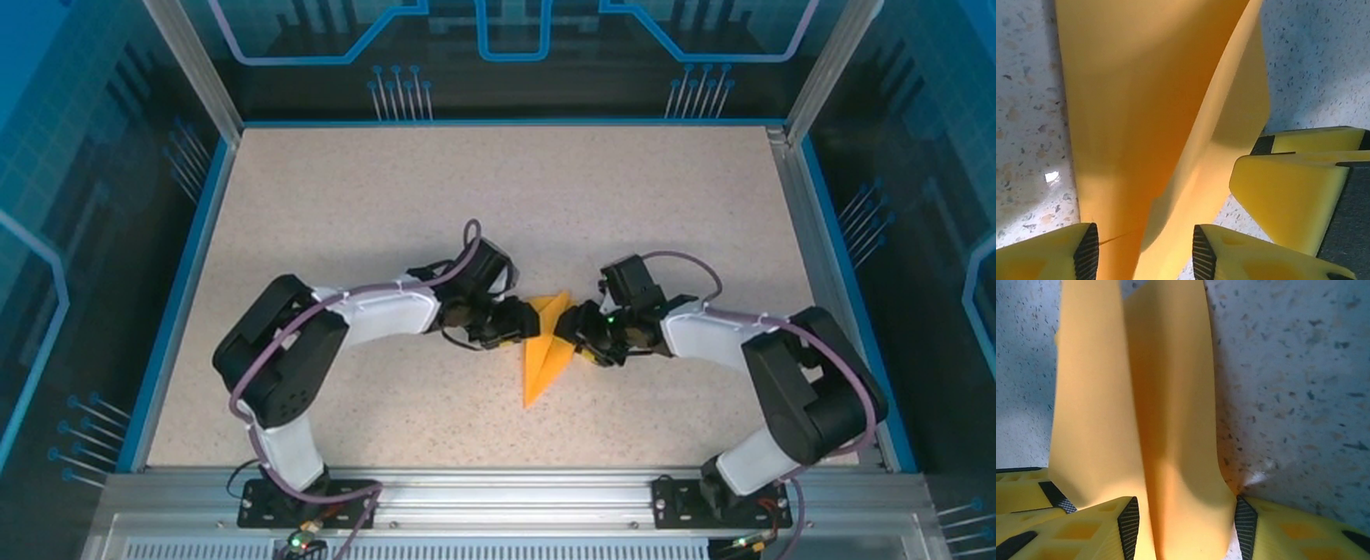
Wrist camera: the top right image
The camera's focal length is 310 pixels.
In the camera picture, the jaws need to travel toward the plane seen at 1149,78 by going up.
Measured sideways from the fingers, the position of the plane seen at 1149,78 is 0.001m to the right.
